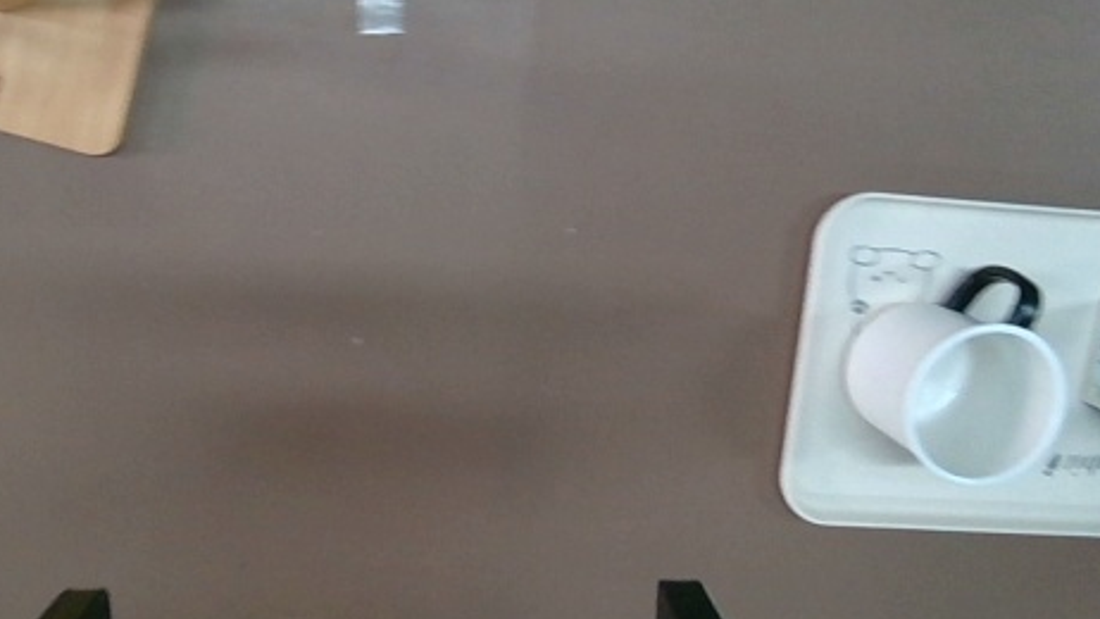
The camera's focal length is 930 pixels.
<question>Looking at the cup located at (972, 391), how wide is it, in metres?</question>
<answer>0.112 metres.</answer>
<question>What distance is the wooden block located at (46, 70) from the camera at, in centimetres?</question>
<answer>52.7 centimetres.</answer>
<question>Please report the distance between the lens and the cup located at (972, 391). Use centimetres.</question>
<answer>60.5 centimetres.</answer>
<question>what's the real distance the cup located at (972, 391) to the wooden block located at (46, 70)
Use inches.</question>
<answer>24.2 inches.</answer>
